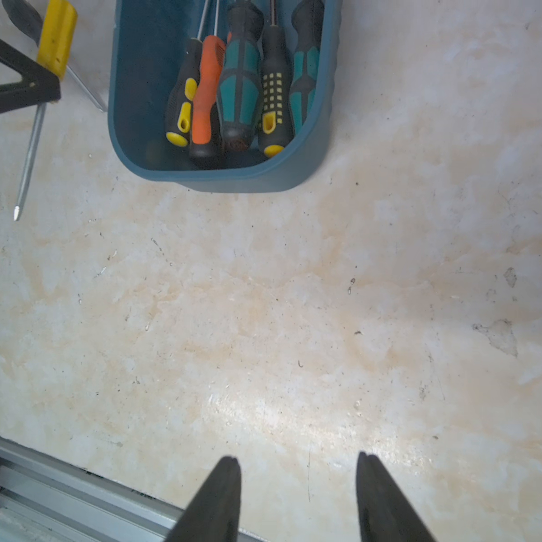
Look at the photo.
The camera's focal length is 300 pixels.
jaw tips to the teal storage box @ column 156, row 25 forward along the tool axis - 0.240m
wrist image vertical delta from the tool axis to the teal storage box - 0.154m up
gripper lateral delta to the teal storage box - 0.117m to the left
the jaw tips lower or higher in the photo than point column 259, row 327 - lower
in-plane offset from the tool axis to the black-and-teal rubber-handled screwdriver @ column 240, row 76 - 0.041m to the left, 0.115m up
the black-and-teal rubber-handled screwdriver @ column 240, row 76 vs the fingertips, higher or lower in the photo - higher
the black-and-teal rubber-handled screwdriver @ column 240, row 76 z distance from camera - 0.201m
